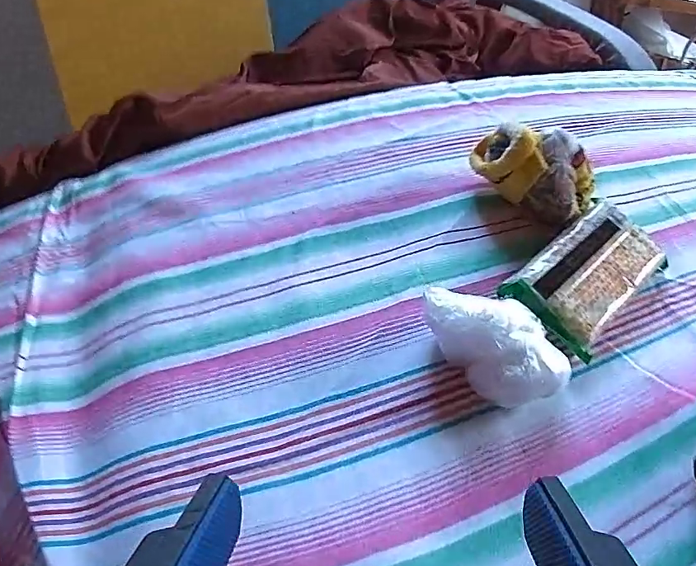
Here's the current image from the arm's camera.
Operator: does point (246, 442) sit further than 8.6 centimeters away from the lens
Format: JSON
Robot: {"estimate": true}
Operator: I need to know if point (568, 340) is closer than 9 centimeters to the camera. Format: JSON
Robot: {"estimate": false}
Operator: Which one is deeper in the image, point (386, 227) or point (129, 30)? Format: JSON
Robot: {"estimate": "point (129, 30)"}
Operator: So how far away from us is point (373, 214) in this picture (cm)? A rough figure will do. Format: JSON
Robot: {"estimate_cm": 30}
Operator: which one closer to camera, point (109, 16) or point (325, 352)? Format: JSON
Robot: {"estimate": "point (325, 352)"}
